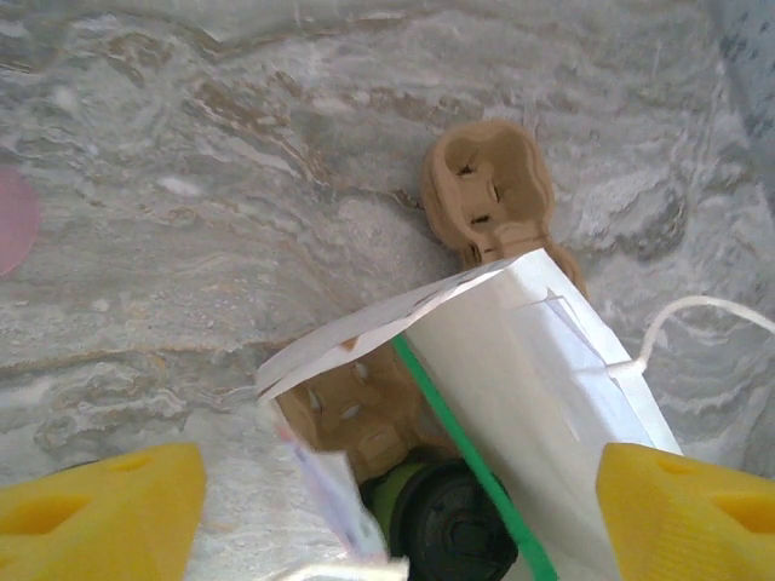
**Question:** how far ahead along the gripper direction is the green stick at <466, 448>
**Answer:** About 16.9 cm, forward only.

**Question:** How far to the left or right of where the gripper is pointing is the green stick at <466, 448>?
**Answer:** 4.5 cm right, roughly.

